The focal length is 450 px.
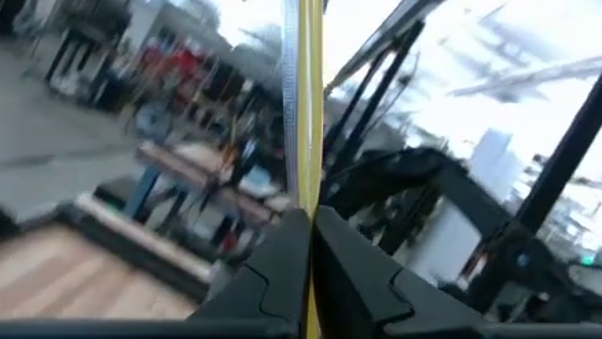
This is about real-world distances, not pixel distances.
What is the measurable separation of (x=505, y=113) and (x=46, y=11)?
16.839ft

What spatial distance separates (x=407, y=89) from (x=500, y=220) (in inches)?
134.43

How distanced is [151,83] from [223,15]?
118.5 centimetres

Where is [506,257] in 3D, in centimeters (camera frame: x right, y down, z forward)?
(22.9, 9.8, 51.3)

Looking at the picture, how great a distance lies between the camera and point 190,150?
236.0 centimetres

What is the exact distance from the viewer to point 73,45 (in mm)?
5204

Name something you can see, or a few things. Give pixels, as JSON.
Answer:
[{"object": "thin yellow utensil", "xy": [311, 56]}]

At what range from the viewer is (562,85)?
2.866 meters

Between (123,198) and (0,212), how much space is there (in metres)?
1.528

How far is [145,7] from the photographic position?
5.089 meters

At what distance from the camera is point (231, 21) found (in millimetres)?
5063

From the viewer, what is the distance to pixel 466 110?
3.805m

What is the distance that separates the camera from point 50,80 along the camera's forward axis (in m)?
5.300

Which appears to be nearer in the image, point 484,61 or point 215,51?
point 484,61

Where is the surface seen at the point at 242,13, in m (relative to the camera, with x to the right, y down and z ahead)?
(-0.679, -1.805, 5.039)

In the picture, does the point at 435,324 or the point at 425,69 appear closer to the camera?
the point at 435,324

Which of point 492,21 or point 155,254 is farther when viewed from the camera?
point 492,21

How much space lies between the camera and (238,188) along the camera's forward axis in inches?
79.16
